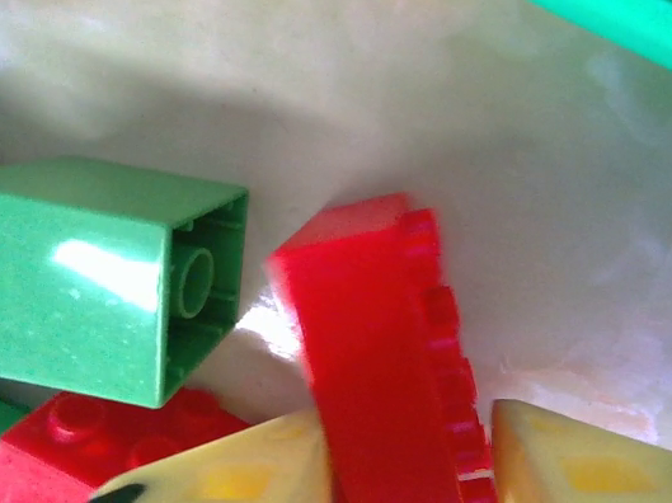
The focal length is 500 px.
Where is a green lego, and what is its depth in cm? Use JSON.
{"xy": [118, 257], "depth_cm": 7.3}
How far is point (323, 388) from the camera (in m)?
0.076
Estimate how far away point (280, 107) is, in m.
0.097
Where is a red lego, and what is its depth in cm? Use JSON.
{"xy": [358, 274], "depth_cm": 7.1}
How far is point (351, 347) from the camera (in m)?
0.074
